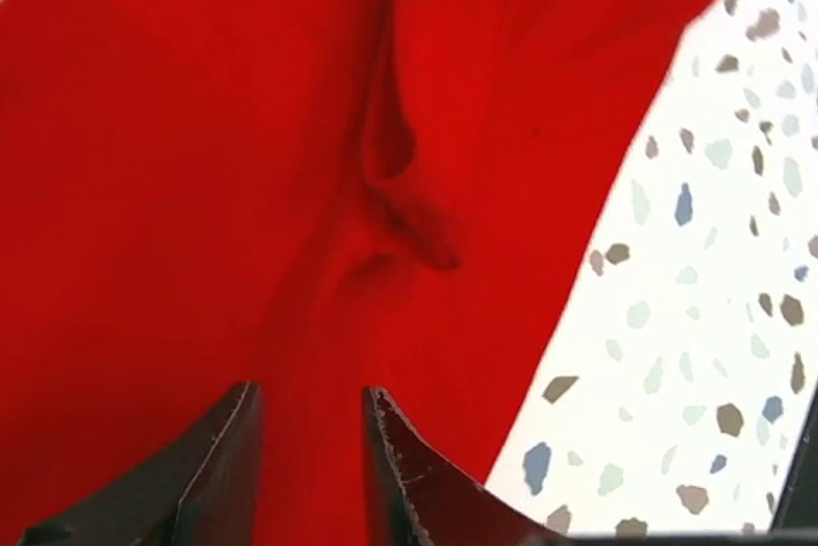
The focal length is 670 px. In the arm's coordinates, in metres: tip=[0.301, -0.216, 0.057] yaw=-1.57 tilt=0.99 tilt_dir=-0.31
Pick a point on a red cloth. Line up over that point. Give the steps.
Red cloth: pixel (291, 129)
Where the gripper would land: (248, 385)
Error right in the image ~ 0.009 m
Error up in the image ~ 0.074 m
Image right, in the arm's axes = (cos(yaw), sin(yaw)) = (cos(-1.57), sin(-1.57)) = (0.001, -1.000)
Image up, in the arm's axes = (-sin(yaw), cos(yaw)) = (1.000, 0.001)
Move = error right * image right + error up * image up = 0.009 * (0.001, -1.000) + 0.074 * (1.000, 0.001) = (0.074, -0.009) m
Goal = tip + move = (0.301, -0.216) + (0.074, -0.009) = (0.375, -0.225) m
Length of the move = sqrt(0.074**2 + (-0.009)**2) = 0.075 m
Lined up to begin with (within 0.02 m)? 0.075 >= 0.02, so no
